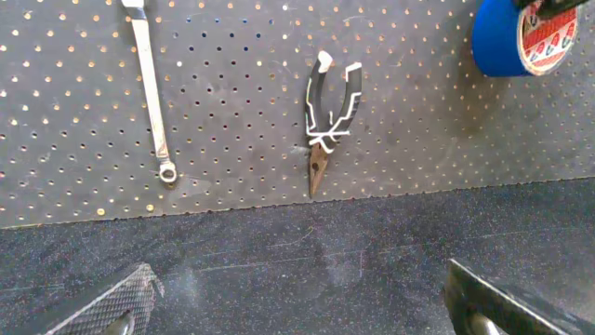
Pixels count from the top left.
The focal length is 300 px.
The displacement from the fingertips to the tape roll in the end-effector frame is 0.20 metres to the right, 0.06 metres up and 0.25 metres forward.
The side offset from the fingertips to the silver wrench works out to 0.15 metres to the left.
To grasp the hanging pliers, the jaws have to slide right.
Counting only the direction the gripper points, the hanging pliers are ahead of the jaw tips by 0.27 metres.
